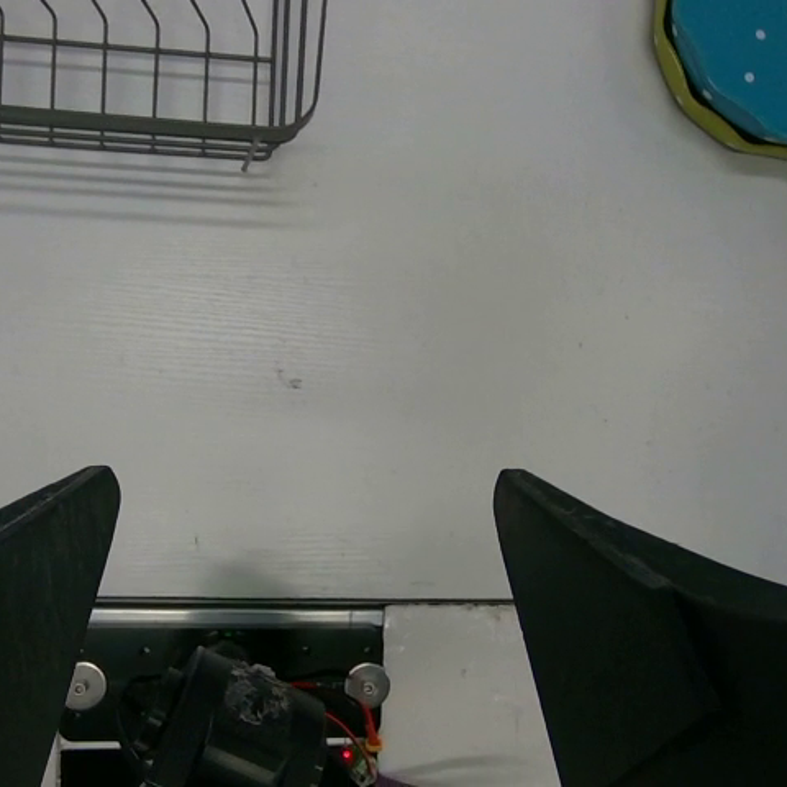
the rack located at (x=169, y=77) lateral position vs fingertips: Left by 98 mm
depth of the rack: 402 mm
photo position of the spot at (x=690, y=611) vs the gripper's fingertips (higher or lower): Lower
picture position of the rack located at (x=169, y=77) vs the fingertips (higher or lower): Higher
